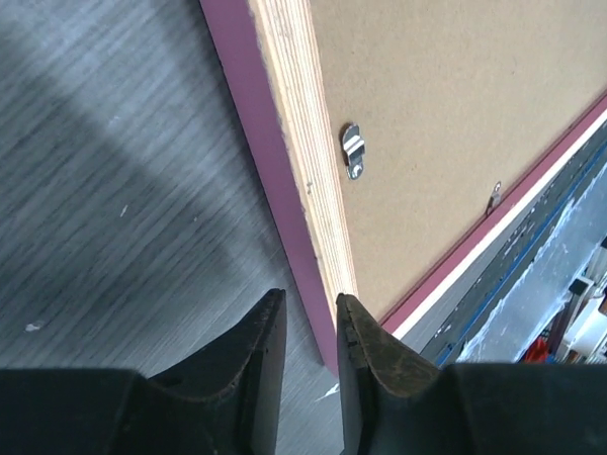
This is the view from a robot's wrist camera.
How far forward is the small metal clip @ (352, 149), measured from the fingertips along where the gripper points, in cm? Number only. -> 4.2
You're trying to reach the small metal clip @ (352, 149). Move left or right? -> right
